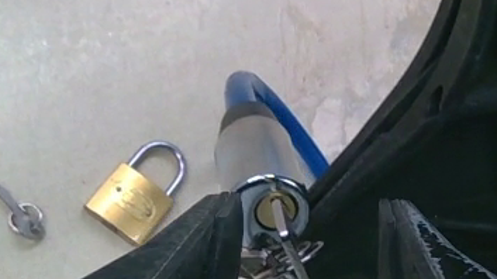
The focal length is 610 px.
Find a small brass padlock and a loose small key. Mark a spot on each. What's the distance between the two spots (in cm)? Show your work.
Small brass padlock: pixel (131, 199), depth ~ 32.2 cm
Loose small key: pixel (21, 216), depth ~ 30.0 cm
Offset in the image plane ~ 4.8 cm
Depth offset = 32.2 - 30.0 = 2.2 cm
Distance = sqrt(offset in the image plane**2 + depth offset**2) = sqrt(4.8**2 + 2.2**2) = 5.3 cm
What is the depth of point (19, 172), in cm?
31.0
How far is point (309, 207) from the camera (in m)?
0.168
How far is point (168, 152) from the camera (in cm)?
35.2
